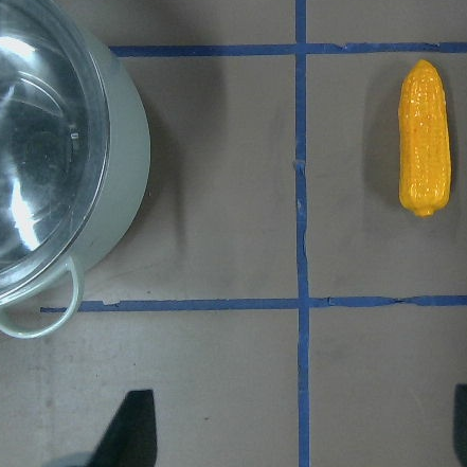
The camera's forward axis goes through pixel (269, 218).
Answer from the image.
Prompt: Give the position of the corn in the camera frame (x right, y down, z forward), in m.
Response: (0.135, -0.080, 0.427)

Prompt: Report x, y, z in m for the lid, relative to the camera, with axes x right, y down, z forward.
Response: (-0.211, -0.077, 0.408)

